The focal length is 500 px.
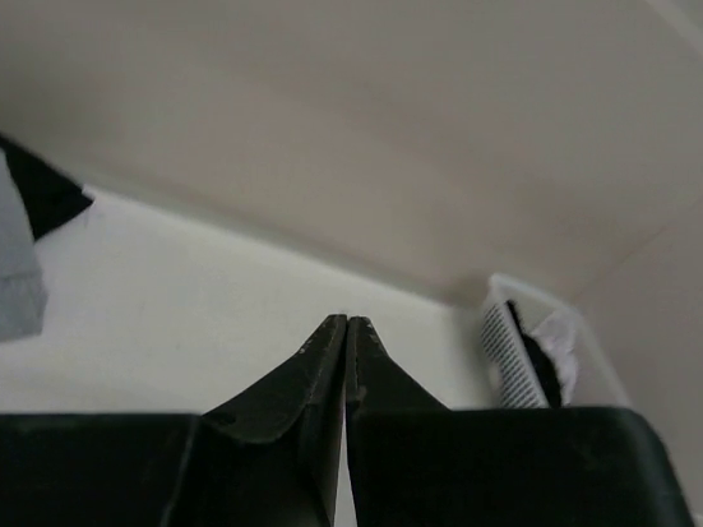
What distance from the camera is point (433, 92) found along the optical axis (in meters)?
0.64

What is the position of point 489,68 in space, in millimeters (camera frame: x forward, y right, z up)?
(624, 174, 246)

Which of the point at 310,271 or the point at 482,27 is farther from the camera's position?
the point at 310,271

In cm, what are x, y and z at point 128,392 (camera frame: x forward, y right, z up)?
(51.7, -23.2, -13.4)

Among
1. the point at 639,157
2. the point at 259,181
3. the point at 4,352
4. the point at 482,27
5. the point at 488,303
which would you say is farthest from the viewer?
the point at 488,303

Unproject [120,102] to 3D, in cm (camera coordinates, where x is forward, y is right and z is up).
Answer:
(60.4, -27.8, 19.4)

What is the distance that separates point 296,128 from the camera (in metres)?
0.65

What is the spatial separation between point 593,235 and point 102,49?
788 millimetres

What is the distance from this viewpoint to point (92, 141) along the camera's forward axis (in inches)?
24.93

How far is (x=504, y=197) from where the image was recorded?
2.542ft

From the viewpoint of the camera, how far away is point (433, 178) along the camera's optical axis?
0.73m

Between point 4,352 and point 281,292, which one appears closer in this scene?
point 4,352

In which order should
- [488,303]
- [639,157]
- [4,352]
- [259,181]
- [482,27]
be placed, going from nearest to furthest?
[4,352], [482,27], [259,181], [639,157], [488,303]

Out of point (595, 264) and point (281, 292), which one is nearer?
point (281, 292)

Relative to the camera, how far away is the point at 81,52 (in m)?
0.56

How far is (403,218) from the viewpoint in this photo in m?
0.78

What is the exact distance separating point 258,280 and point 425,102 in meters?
0.35

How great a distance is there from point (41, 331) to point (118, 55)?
31.4 cm

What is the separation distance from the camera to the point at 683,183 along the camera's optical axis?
31.30 inches

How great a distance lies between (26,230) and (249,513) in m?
0.58

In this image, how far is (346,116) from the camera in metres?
0.65

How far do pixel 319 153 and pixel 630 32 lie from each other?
1.377ft

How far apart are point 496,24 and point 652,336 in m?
0.60
